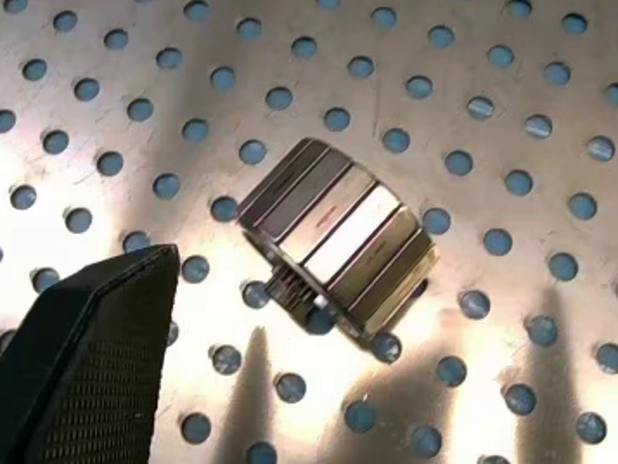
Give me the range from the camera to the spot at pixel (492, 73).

16.5 centimeters

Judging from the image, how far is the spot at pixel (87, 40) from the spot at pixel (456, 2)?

9.5 centimeters

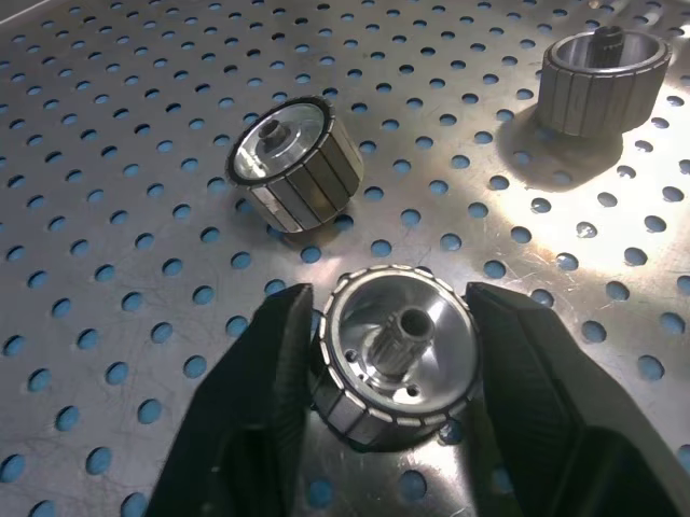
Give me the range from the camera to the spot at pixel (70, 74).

20.8 centimeters

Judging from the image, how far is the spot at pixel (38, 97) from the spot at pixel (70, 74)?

1.9 centimeters

